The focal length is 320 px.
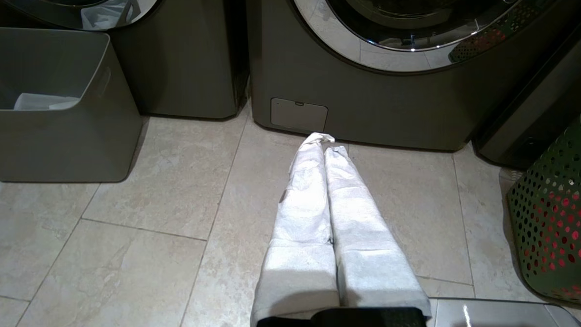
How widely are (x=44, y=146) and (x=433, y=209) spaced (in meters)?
1.003

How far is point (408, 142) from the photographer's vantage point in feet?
3.202

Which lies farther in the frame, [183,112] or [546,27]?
[183,112]

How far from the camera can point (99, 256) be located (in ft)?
2.554

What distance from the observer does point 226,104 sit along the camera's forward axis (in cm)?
97.1

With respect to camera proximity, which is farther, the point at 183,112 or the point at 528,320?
the point at 183,112

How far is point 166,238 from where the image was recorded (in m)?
0.813

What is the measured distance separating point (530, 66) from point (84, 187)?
1181 mm

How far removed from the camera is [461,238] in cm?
85.1

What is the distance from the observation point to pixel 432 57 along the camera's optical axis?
0.722m

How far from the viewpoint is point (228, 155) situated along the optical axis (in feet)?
3.173

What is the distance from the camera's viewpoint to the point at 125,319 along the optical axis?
2.301ft

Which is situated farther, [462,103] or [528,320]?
[462,103]

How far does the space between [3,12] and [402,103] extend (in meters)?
1.004

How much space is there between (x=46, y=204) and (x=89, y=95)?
1.262 ft

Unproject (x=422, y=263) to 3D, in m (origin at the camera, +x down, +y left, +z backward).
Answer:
(0.255, -0.336, -0.808)

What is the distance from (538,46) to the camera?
2.276ft

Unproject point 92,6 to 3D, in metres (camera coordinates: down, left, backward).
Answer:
(-0.360, 0.454, -0.738)

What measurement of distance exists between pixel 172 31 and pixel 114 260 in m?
0.573

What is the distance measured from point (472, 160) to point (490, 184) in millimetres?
93

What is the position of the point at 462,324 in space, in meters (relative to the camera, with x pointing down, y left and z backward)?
(0.251, -0.267, -0.486)
